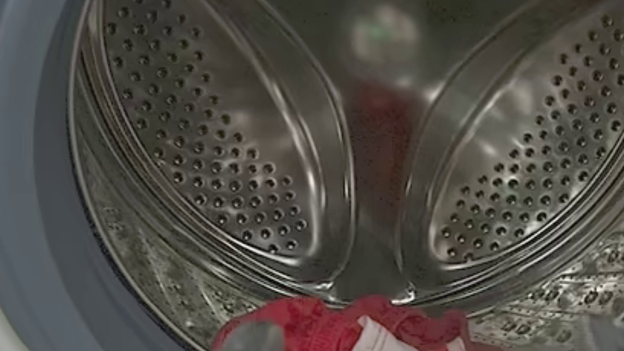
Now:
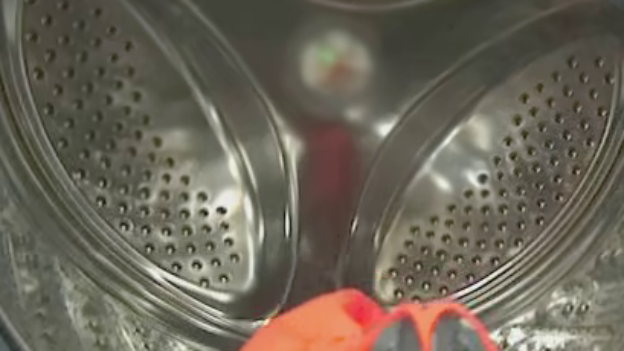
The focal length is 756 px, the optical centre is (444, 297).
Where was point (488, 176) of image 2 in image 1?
[532, 135]
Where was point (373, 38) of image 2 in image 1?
[418, 10]
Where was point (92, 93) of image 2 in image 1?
[165, 78]
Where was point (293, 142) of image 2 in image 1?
[349, 113]
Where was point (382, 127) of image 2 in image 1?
[430, 93]
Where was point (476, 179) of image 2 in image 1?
[520, 139]
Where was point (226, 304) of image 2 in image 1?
[294, 268]
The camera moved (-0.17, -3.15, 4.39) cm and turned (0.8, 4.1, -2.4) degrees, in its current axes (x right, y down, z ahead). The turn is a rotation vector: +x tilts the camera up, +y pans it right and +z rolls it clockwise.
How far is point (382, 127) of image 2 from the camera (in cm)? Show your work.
In image 1: (430, 93)
Lens distortion: small
Corrected for the turn = (430, 93) rotated by (-0.8, -4.1, 2.4) degrees = (384, 102)
Disparity in y = 102 - 127 = -25 px
Pixels from centre = 102 - 297 = -195 px
Depth = (focal length * move down - pixels from centre * move ahead) / disparity = (756 * (-3.15) - (-195) * 4.39) / (-25) = (-2381.4 - (-856.05)) / (-25) = -1525.35 / (-25) = 61.0 cm
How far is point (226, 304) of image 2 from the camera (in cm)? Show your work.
In image 1: (294, 268)
Lens distortion: small
Corrected for the turn = (294, 268) rotated by (-0.8, -4.1, 2.4) degrees = (238, 271)
Disparity in y = 271 - 304 = -33 px
Pixels from centre = 271 - 297 = -26 px
Depth = (focal length * move down - pixels from centre * move ahead) / disparity = (756 * (-3.15) - (-26) * 4.39) / (-33) = (-2381.4 - (-114.14)) / (-33) = -2267.26 / (-33) = 68.7 cm
